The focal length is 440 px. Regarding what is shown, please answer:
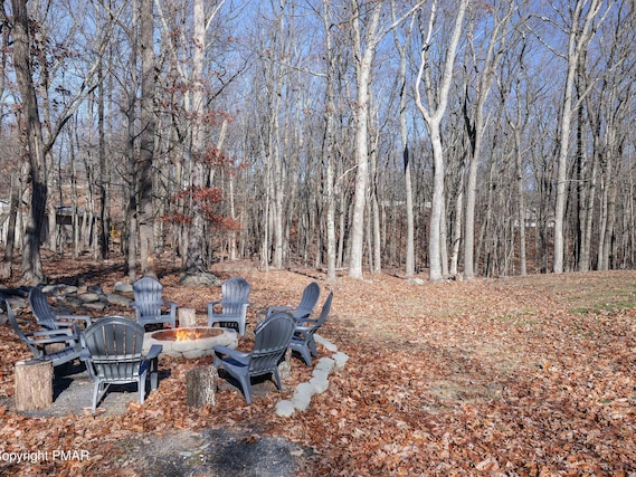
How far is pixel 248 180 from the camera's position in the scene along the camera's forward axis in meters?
30.9

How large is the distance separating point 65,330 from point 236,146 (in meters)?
25.0

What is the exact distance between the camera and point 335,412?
4741mm

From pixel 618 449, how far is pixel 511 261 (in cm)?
2797

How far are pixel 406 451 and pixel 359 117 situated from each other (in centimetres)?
1299

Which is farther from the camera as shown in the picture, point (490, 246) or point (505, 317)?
point (490, 246)

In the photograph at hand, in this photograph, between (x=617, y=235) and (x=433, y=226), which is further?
(x=617, y=235)

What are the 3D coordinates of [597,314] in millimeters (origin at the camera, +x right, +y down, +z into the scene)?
(5777, 1573, 9261)

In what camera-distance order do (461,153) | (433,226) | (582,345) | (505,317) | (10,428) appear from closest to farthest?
1. (10,428)
2. (582,345)
3. (505,317)
4. (433,226)
5. (461,153)

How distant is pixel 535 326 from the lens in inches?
352

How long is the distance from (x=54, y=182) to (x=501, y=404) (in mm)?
28108

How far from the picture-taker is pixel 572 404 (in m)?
5.13

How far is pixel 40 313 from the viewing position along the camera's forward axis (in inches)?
229

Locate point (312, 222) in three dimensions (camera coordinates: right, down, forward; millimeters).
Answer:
(-396, -1080, 30407)

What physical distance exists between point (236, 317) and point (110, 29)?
1189cm

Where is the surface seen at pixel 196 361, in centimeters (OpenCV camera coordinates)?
(-175, 177, 628)

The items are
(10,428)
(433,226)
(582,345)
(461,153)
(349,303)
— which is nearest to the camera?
(10,428)

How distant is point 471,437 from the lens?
4.35 meters

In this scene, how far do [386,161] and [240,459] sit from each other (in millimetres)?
28095

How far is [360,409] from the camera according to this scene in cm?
490

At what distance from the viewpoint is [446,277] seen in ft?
58.8

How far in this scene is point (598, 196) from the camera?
27.5m

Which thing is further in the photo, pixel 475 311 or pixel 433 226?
pixel 433 226
